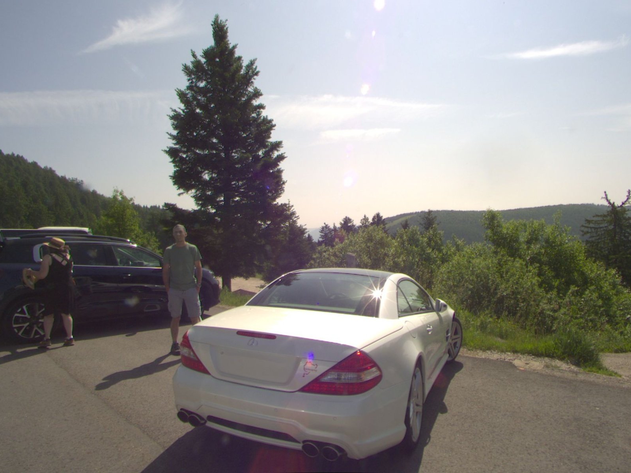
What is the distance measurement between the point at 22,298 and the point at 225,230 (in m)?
12.5

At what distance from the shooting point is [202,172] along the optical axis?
17.1 metres

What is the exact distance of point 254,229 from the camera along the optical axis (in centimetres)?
1707

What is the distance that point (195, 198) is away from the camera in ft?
62.3

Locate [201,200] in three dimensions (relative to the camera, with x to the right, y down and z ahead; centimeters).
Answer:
(-478, -146, 1648)

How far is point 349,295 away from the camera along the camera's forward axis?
11.7ft

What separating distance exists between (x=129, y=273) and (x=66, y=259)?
1.39m

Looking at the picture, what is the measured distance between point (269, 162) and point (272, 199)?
5.06 ft

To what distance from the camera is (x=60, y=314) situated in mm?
5995

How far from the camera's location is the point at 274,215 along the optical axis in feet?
58.6

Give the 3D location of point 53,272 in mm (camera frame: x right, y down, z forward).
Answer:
(-3863, 506, 5809)

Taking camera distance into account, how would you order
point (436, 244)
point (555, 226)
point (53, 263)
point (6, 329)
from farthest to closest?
point (436, 244) → point (555, 226) → point (6, 329) → point (53, 263)

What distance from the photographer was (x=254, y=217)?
646 inches

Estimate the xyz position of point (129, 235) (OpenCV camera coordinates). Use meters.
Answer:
(-10.26, -0.07, 21.64)

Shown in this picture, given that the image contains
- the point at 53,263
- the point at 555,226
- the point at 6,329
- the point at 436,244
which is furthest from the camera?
the point at 436,244

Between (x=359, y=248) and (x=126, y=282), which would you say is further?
(x=359, y=248)

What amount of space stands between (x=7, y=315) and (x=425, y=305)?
608cm

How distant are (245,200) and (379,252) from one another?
874 cm

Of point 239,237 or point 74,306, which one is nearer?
point 74,306

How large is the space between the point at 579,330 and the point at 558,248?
4132 mm

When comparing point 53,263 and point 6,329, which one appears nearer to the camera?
point 53,263

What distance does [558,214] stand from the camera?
599 inches

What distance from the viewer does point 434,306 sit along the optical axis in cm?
442
